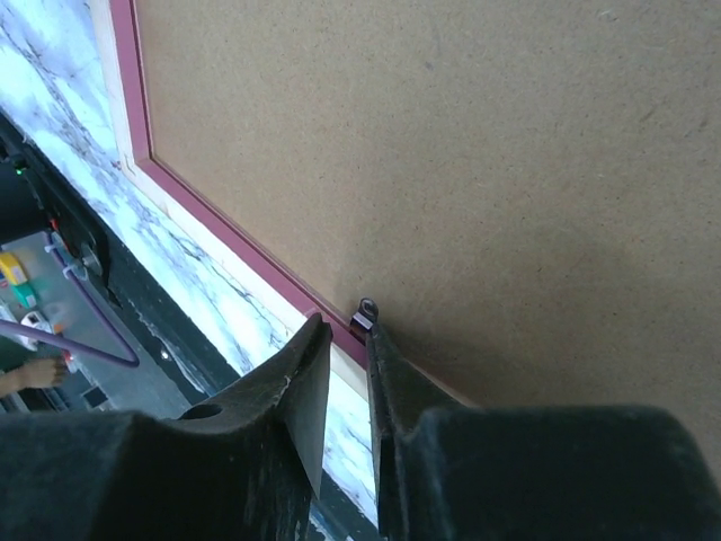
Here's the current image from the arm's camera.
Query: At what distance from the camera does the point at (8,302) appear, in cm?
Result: 75.4 centimeters.
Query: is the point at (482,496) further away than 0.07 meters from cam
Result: No.
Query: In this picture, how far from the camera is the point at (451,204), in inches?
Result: 4.4 inches.
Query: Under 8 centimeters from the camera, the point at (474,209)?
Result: No.
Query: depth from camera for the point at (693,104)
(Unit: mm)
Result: 73 millimeters.
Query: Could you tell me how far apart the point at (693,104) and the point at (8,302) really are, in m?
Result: 0.959 meters.
